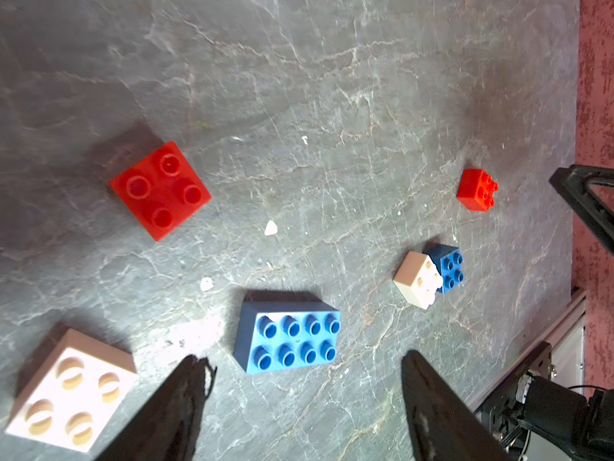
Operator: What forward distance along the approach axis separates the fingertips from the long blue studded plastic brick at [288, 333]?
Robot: 2.4 inches
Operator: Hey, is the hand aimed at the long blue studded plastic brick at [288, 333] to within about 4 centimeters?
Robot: no
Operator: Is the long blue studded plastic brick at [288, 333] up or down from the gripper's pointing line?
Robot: down
